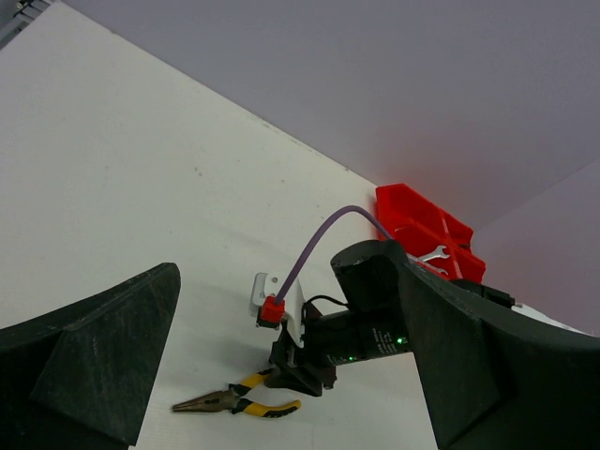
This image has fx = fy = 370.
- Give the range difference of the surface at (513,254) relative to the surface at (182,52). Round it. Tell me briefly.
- Looks like 31 centimeters.
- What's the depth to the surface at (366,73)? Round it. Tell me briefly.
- Depth: 71 centimeters.
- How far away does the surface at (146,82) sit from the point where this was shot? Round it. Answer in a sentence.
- Its depth is about 63 centimeters.
